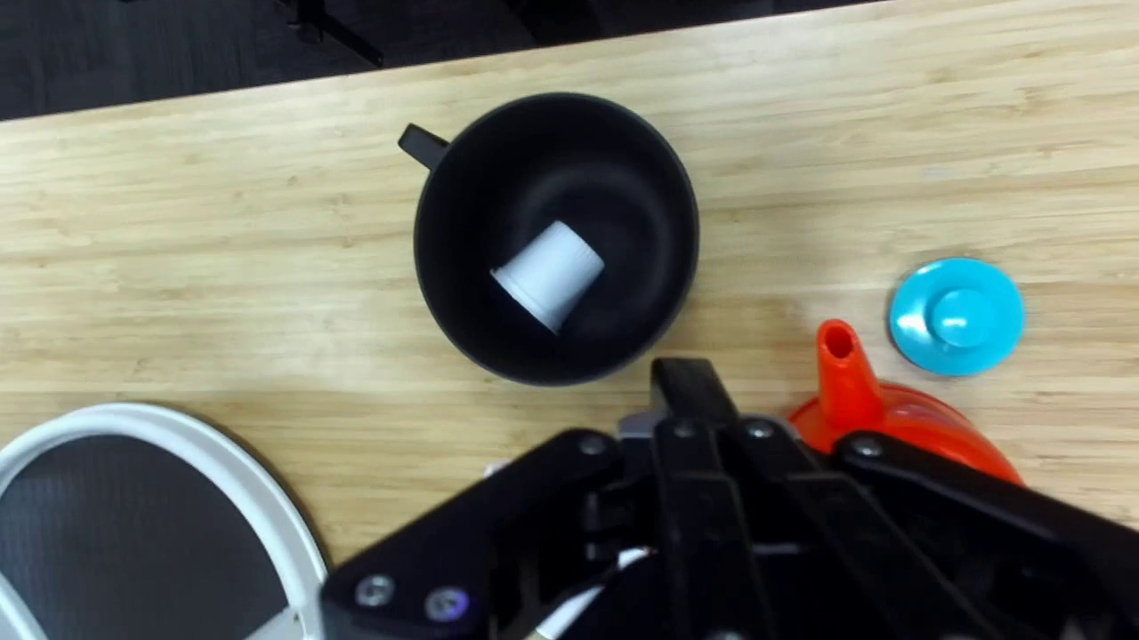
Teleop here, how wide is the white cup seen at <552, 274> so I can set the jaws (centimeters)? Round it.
5 cm
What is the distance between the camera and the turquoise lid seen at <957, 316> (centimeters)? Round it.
31 cm
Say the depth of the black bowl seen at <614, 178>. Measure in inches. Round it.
14 in
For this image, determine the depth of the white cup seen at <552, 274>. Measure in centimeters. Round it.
33 cm
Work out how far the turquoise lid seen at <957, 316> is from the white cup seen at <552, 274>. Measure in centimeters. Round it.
19 cm
